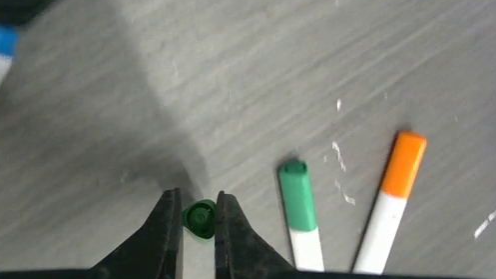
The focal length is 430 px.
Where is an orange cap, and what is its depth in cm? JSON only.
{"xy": [410, 143], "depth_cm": 19.8}
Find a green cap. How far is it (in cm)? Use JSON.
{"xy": [295, 185], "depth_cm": 17.6}
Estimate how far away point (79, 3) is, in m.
0.123
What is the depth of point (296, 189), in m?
0.177
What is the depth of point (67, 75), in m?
0.129
